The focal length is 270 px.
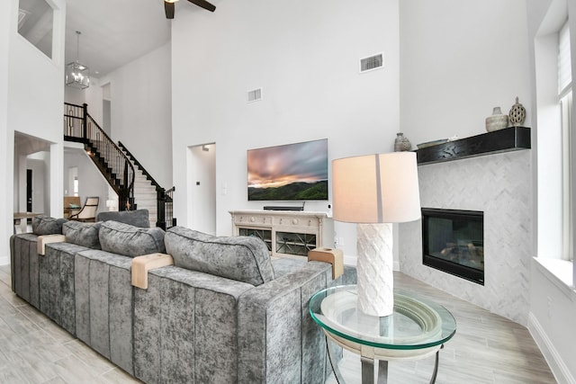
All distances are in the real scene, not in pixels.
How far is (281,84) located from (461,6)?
9.02ft

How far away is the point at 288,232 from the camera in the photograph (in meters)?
4.48

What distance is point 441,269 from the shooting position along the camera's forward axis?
3062mm

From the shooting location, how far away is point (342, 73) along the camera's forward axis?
13.9ft

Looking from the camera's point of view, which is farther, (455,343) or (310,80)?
(310,80)

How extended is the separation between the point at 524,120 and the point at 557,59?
17.9 inches

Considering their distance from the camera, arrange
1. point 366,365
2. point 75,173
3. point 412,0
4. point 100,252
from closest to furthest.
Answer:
point 366,365 → point 100,252 → point 412,0 → point 75,173

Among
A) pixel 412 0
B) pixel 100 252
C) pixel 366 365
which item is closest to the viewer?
pixel 366 365

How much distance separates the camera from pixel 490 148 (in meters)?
2.36

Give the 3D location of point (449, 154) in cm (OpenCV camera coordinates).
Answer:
(163, -38, 274)

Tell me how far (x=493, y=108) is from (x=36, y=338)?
4.32 meters

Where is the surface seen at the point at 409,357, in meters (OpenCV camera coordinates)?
(0.44, 0.60, 0.98)

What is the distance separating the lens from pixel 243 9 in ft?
17.4

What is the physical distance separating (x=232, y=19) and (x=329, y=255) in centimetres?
560

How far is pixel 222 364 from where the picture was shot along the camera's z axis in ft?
3.76

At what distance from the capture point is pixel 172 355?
4.40ft

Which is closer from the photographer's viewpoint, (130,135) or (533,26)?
(533,26)

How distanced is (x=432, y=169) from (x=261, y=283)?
276 centimetres

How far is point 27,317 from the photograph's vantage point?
2.41 metres

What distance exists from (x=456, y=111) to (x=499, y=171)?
33.5 inches

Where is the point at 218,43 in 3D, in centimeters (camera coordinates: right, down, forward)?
(-146, -311, 569)

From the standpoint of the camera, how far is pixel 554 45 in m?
2.06
